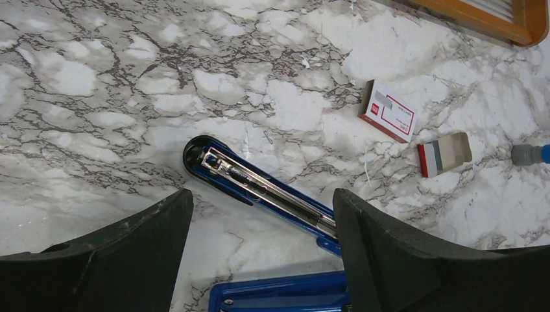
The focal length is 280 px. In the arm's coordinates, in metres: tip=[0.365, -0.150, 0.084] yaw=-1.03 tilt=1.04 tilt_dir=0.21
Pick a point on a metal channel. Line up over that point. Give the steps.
Metal channel: at (220, 165)
Spot straight below the gripper: (234, 192)
Gap right in the picture ≈ -0.010 m
Gap up in the picture ≈ 0.018 m
Picture right, in the arm's axes = (cos(yaw), sin(yaw)) = (cos(-1.03), sin(-1.03)) = (0.515, -0.857)
Picture up, in the arm's axes = (-sin(yaw), cos(yaw)) = (0.857, 0.515)
Move = gap right * picture right + gap up * picture up = -0.010 * (0.515, -0.857) + 0.018 * (0.857, 0.515) = (0.010, 0.018) m
New position = tip + move = (0.365, -0.150) + (0.010, 0.018) = (0.375, -0.132) m
Distance to move = sqrt(0.010^2 + 0.018^2) = 0.021 m
Lined up already (within 0.02 m)? 0.021 >= 0.02, so no
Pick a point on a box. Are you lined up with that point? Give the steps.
Box: at (386, 112)
Spot straight below the gripper: (234, 192)
Gap right in the picture ≈ 0.162 m
Gap up in the picture ≈ 0.075 m
Picture right, in the arm's axes = (cos(yaw), sin(yaw)) = (cos(-1.03), sin(-1.03)) = (0.515, -0.857)
Picture up, in the arm's axes = (-sin(yaw), cos(yaw)) = (0.857, 0.515)
Move = gap right * picture right + gap up * picture up = 0.162 * (0.515, -0.857) + 0.075 * (0.857, 0.515) = (0.148, -0.100) m
New position = tip + move = (0.365, -0.150) + (0.148, -0.100) = (0.513, -0.250) m
Distance to move = sqrt(0.148^2 + (-0.100)^2) = 0.179 m
Lined up (within 0.02 m)? 0.179 >= 0.02, so no
